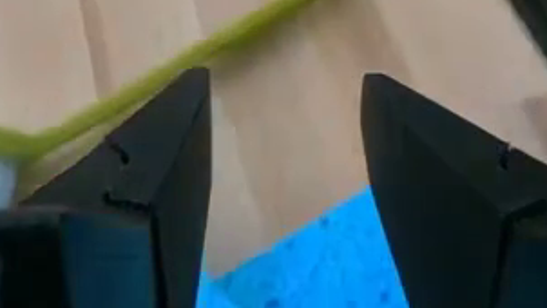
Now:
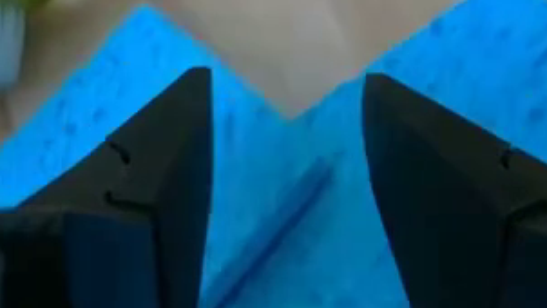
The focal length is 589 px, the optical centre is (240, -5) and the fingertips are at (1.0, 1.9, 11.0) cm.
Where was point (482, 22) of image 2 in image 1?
[357, 224]
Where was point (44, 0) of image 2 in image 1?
[33, 160]
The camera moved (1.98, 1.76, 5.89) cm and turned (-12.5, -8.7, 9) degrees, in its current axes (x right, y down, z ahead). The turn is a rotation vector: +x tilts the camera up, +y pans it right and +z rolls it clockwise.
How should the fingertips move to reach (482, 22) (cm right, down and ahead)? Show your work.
Match in image 1: (357, 224)
Lens distortion: small
Corrected for the turn = (357, 224) rotated by (12.5, 8.7, -9) degrees = (469, 65)
Disparity in y = 65 - 22 = 43 px
Pixels from centre = 65 - (-5) = 70 px
Depth = (focal length · move down - pixels from centre · move ahead) / disparity = (589 · 1.76 - 70 · 5.89) / 43 = (1036.64 - 412.3) / 43 = 624.34 / 43 = 14.5 cm
Right of the camera = (x - centre x) · depth / focal length = (482 - 240) · 14.5 / 589 = 6.0 cm
Down from the camera = (y - centre y) · depth / focal length = (22 - (-5)) · 14.5 / 589 = 0.7 cm
Offset = (right, down, depth) - fingertips = (6.0, 0.7, 14.5) - (1.0, 1.9, 11.0) = (5.0, -1.2, 3.5) cm
If I closed now, would that point be between the fingertips? no
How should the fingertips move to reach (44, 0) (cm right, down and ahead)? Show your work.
Match in image 1: (33, 160)
Lens distortion: small
Corrected for the turn = (33, 160) rotated by (12.5, 8.7, -9) degrees = (151, 45)
Disparity in x = 151 - 44 = 107 px
Pixels from centre = 151 - 240 = -89 px
Depth = (focal length · move right - pixels from centre · move ahead) / disparity = (589 · 1.98 - (-89) · 5.89) / 107 = (1166.22 - (-524.21)) / 107 = 1690.43 / 107 = 15.8 cm
Right of the camera = (x - centre x) · depth / focal length = (44 - 240) · 15.8 / 589 = -5.3 cm
Down from the camera = (y - centre y) · depth / focal length = (0 - (-5)) · 15.8 / 589 = 0.1 cm
Offset = (right, down, depth) - fingertips = (-5.3, 0.1, 15.8) - (1.0, 1.9, 11.0) = (-6.3, -1.8, 4.8) cm
If I closed now, would that point be between the fingertips? no
